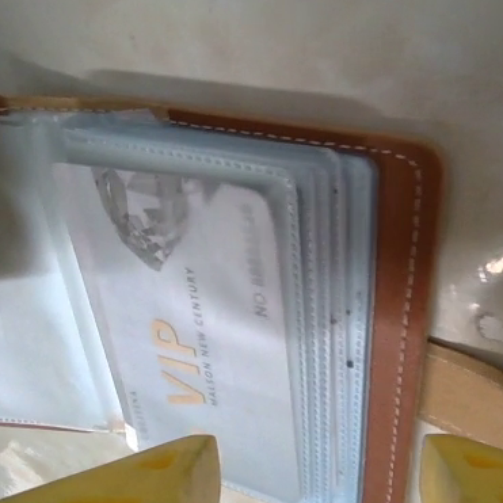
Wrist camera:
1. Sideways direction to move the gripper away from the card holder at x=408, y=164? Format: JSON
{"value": "left"}
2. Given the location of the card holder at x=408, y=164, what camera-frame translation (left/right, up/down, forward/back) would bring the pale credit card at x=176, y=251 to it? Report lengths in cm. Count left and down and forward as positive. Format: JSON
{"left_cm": -4.5, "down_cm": -1.5, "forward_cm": -1.8}
